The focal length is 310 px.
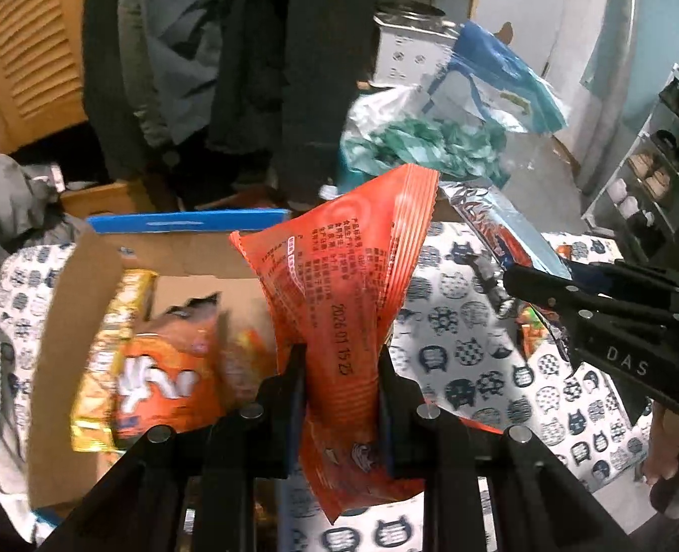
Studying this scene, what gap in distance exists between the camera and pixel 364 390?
8.8cm

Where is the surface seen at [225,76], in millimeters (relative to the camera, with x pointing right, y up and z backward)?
(-196, 345, -424)

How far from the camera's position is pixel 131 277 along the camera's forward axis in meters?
0.305

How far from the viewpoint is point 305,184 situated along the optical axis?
464mm

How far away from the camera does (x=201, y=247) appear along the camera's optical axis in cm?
29.2

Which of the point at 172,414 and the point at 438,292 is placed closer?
the point at 172,414

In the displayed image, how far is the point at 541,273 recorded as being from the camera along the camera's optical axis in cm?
14.2

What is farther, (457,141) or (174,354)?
(457,141)

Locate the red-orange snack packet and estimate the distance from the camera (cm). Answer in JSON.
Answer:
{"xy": [344, 276], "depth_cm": 9.9}

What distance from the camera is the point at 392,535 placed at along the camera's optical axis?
0.206 metres

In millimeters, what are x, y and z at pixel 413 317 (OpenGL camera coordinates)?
(85, -47, -344)

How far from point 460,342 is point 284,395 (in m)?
0.303

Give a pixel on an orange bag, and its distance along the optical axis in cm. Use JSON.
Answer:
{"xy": [163, 376], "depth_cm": 17.8}

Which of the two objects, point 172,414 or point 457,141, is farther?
point 457,141

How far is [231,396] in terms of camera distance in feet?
0.770

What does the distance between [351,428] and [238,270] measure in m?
0.274

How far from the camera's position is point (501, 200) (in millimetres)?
174

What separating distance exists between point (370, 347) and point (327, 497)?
0.215 feet

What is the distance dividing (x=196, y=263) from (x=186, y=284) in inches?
1.50
